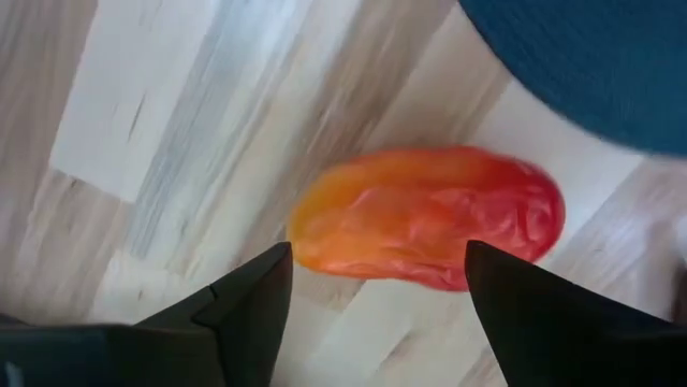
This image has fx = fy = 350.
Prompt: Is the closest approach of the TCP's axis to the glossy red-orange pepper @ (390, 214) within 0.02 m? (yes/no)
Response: yes

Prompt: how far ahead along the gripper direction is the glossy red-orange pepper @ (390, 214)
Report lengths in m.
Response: about 0.040 m

